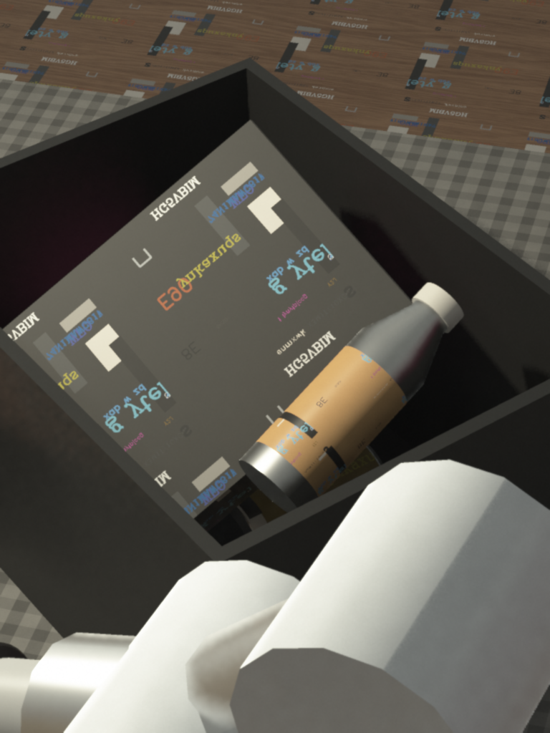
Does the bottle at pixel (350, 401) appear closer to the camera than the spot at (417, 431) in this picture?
yes

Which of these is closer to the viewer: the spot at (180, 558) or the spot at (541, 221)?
the spot at (180, 558)

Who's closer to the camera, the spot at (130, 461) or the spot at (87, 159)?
the spot at (130, 461)

